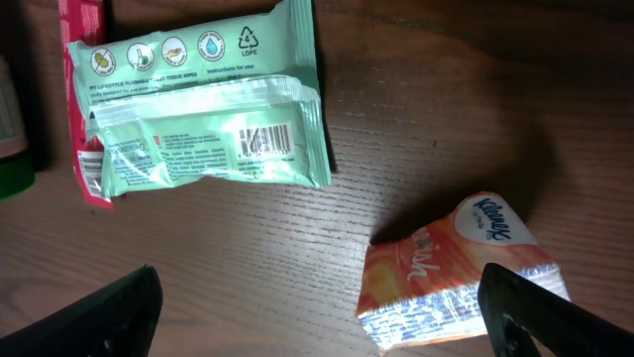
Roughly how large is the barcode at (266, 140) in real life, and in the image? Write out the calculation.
Physical size ~ 2.5 cm
Edge pixels: (240, 144), (292, 138)
Size in pixels = sqrt((292 - 240)**2 + (144 - 138)**2) = 52 px
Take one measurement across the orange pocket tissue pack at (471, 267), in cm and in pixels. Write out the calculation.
Physical size ~ 7.0 cm
Edge pixels: (357, 315), (535, 241)
Size in pixels = sqrt((535 - 357)**2 + (315 - 241)**2) = 193 px
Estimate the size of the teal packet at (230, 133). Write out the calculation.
Physical size ~ 11.6 cm
Edge pixels: (101, 140), (322, 129)
Size in pixels = sqrt((322 - 101)**2 + (140 - 129)**2) = 221 px
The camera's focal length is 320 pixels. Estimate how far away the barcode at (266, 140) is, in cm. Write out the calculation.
Distance from the camera = focal length * physical size / size in pixels = 320 * 2.5 / 52 = 15.4 cm
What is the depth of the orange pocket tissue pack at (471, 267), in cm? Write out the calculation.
Distance from the camera = focal length * physical size / size in pixels = 320 * 7.0 / 193 = 11.6 cm
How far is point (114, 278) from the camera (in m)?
0.239
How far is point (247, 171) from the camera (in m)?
0.158
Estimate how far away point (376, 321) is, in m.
0.124
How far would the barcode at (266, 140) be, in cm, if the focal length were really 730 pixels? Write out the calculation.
Distance from the camera = focal length * physical size / size in pixels = 730 * 2.5 / 52 = 35.1 cm
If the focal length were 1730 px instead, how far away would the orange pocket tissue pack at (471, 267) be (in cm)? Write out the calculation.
Distance from the camera = focal length * physical size / size in pixels = 1730 * 7.0 / 193 = 62.7 cm
